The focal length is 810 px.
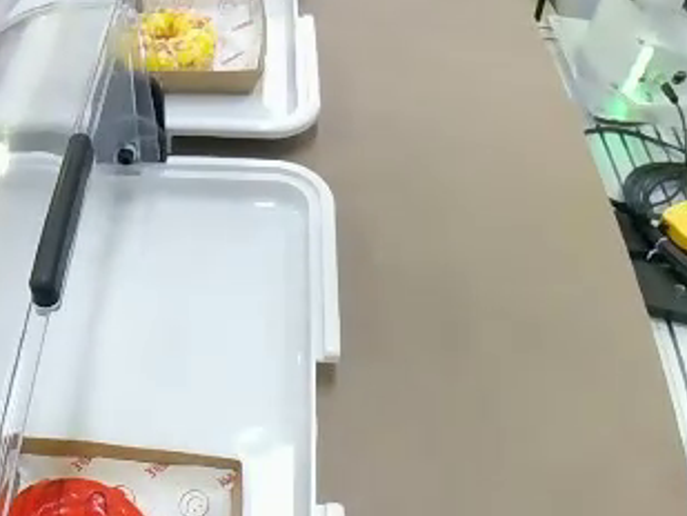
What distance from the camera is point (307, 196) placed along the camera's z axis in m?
0.594

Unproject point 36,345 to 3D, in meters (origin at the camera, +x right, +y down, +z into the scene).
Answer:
(-0.119, 0.033, 0.297)

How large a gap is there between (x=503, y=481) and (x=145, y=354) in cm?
24.3

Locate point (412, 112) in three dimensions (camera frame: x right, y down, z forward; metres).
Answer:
(0.063, -0.131, 0.717)

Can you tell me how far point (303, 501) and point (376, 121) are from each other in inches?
14.62

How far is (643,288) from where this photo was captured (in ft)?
2.608

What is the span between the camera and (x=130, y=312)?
0.528 meters

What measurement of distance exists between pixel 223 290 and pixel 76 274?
0.104 meters

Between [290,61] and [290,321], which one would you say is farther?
[290,61]

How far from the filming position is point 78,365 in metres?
0.495

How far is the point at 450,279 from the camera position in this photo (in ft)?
1.935

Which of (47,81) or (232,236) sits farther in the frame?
(232,236)

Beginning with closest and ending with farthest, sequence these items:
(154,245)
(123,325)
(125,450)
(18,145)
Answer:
1. (18,145)
2. (125,450)
3. (123,325)
4. (154,245)

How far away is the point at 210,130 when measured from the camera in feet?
2.069

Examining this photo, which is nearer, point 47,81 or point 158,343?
point 47,81

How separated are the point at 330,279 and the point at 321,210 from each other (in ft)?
0.215

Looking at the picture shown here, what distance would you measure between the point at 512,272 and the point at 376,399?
160 millimetres

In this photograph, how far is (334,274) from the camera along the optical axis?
54.1 centimetres

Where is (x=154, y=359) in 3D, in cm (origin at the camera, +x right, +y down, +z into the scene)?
(-12.1, 6.5, 50.5)

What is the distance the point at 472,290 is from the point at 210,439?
22.5 centimetres

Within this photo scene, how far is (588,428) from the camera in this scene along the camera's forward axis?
1.702 ft

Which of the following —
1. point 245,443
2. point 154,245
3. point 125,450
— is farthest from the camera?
point 154,245

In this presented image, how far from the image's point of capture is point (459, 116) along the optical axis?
721 millimetres
